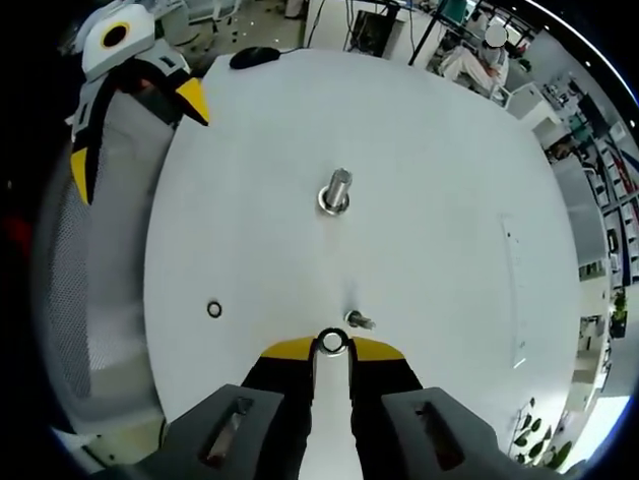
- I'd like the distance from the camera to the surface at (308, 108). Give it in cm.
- 29 centimetres
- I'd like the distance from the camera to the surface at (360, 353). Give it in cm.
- 9 centimetres
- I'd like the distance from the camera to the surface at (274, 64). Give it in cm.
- 33 centimetres
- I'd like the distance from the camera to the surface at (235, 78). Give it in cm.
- 31 centimetres
